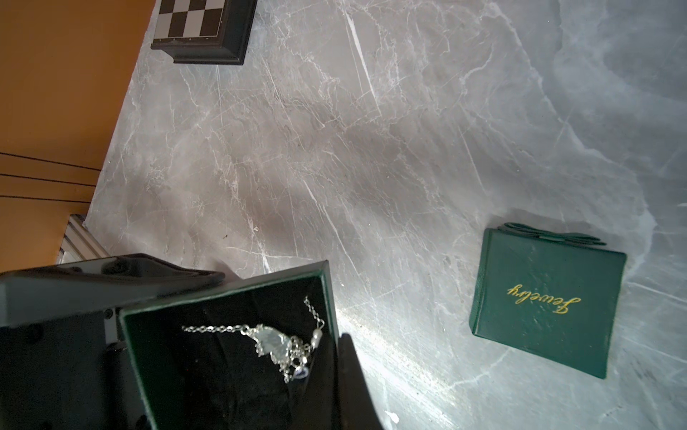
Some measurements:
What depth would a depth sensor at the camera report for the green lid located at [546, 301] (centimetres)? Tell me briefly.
Looks like 18.8cm.
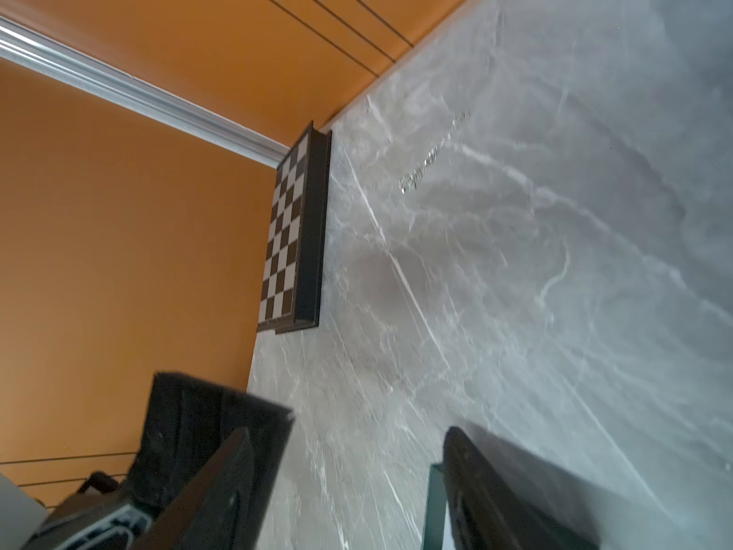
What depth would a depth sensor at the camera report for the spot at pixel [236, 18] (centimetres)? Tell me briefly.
Looks like 39.5cm.
